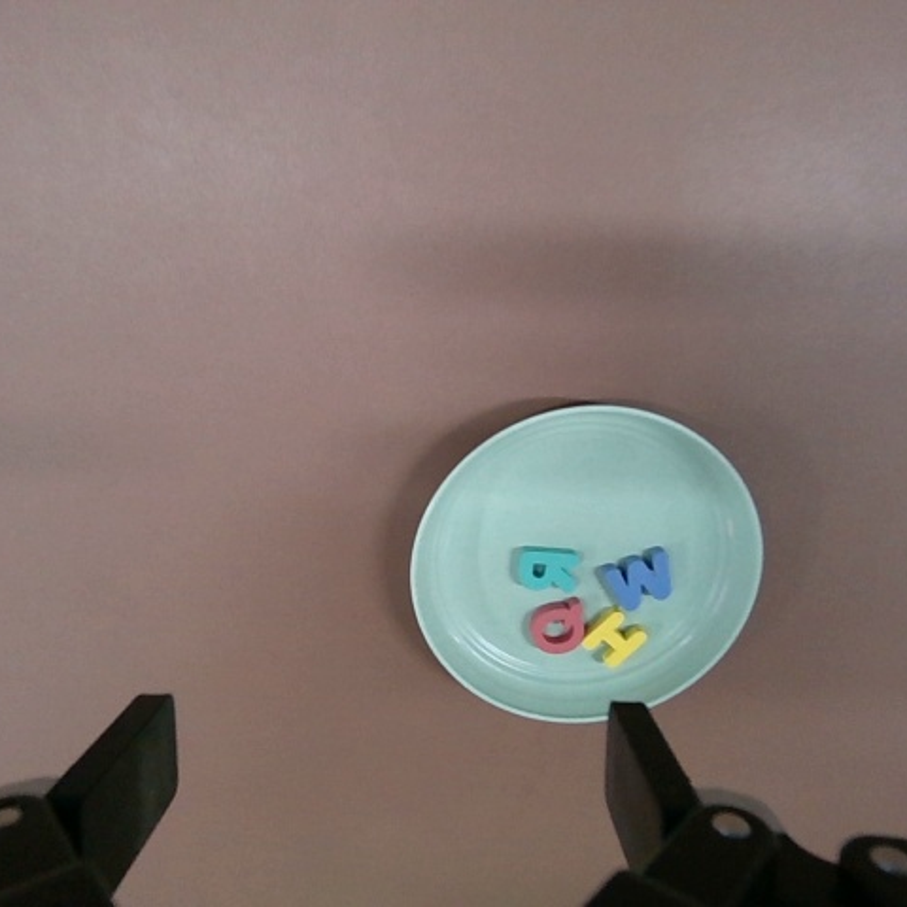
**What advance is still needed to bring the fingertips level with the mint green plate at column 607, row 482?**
The approach-axis offset between the TCP and the mint green plate at column 607, row 482 is 26.2 cm.

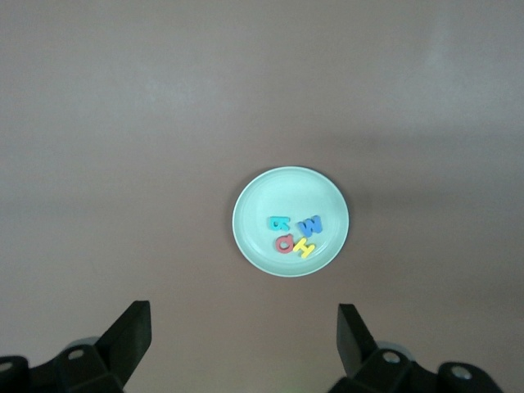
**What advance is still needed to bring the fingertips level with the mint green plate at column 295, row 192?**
The approach-axis offset between the TCP and the mint green plate at column 295, row 192 is 39.7 cm.

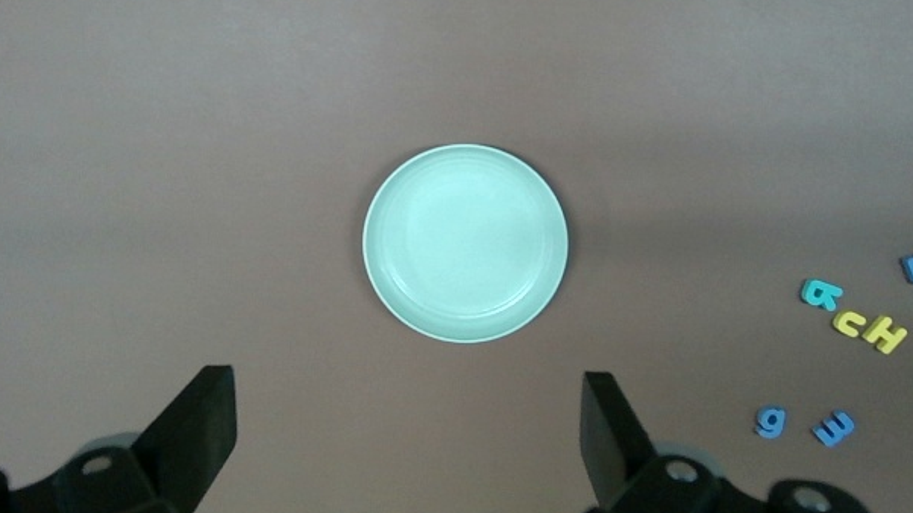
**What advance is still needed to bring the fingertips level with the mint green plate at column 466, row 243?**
The approach-axis offset between the TCP and the mint green plate at column 466, row 243 is 42.9 cm.

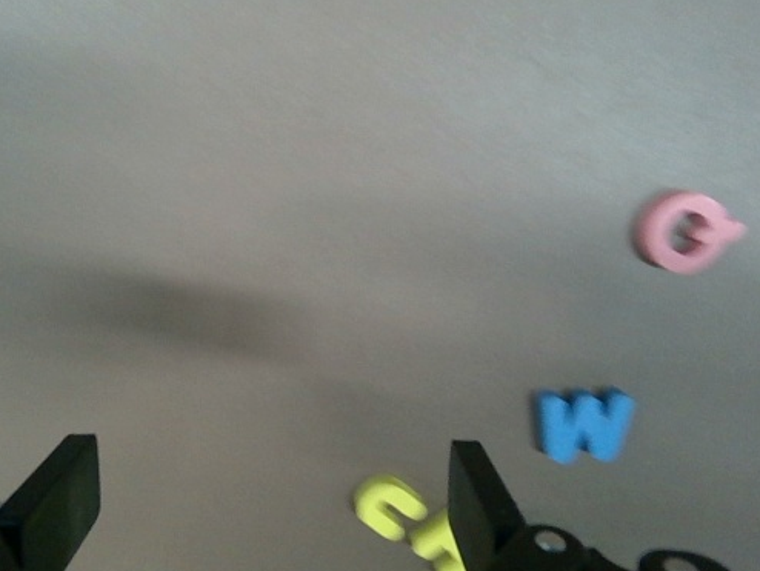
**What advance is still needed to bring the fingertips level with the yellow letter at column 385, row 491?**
The approach-axis offset between the TCP and the yellow letter at column 385, row 491 is 9.0 cm.

